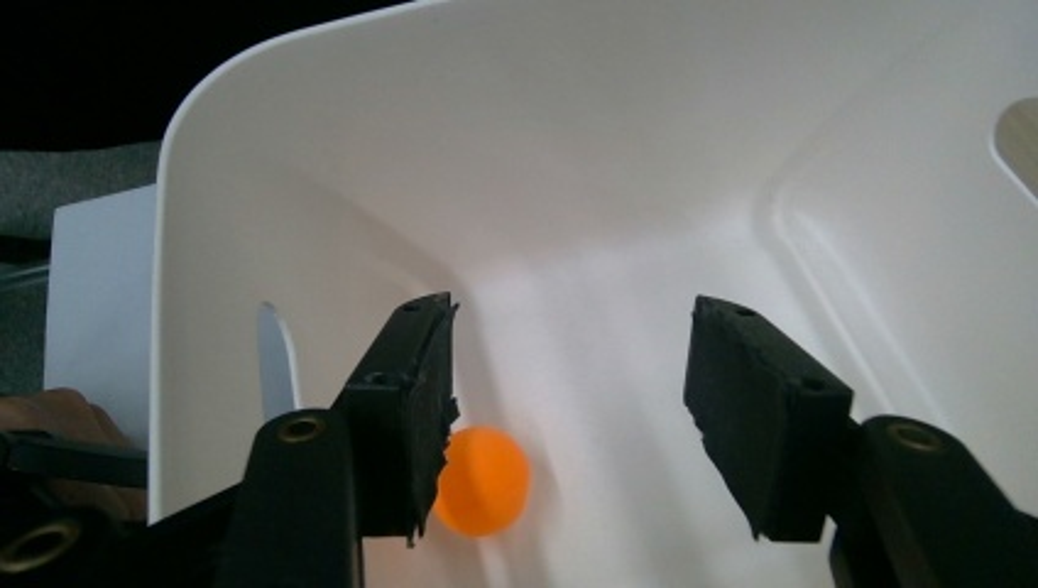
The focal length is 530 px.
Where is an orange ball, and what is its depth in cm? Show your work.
Pixel: (483, 481)
Edges: (471, 537), (497, 430)
Size in the image = sqrt((497 - 471)**2 + (537 - 430)**2) = 110 px
Physical size ~ 4.2 cm
Depth = focal length * physical size / size in the image = 530 * 4.2 / 110 = 20.2 cm
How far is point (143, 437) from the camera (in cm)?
24.1
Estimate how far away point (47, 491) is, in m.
0.14
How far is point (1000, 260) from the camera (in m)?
0.19
